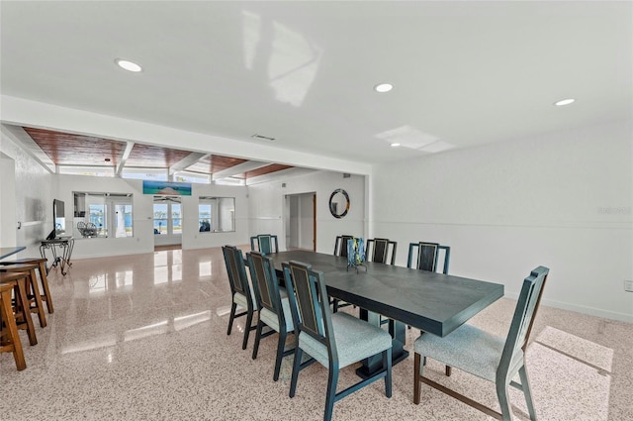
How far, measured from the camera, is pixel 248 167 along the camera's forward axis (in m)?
7.52

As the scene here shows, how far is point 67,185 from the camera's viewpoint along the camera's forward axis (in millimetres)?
7852

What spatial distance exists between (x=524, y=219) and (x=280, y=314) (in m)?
3.95

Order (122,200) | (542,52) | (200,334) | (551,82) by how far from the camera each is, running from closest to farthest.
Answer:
1. (542,52)
2. (551,82)
3. (200,334)
4. (122,200)

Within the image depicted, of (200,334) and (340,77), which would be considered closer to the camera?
(340,77)

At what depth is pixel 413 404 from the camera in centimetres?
189

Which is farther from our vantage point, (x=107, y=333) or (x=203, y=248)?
(x=203, y=248)

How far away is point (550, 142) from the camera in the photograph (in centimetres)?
379

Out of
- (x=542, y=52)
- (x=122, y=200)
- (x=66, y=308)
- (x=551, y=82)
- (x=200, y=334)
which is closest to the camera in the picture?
(x=542, y=52)

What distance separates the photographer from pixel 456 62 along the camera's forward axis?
201cm

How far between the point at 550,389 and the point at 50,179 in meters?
10.6

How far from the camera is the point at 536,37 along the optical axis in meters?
1.72

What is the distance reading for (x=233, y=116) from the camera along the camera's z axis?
311 centimetres

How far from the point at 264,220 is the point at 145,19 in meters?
8.94

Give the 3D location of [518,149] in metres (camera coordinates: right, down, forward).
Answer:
(3.06, -0.93, 4.06)

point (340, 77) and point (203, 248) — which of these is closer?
point (340, 77)

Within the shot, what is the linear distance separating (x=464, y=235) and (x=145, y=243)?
9.43 m

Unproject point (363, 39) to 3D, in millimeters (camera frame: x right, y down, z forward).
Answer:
(303, -1103, 1730)

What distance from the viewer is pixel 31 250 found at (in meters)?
5.48

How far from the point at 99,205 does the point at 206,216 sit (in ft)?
10.7

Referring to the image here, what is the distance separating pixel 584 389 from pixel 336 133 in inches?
137

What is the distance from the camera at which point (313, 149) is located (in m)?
4.70

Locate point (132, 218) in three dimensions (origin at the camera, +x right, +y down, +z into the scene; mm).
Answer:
(-6091, 261, 8867)
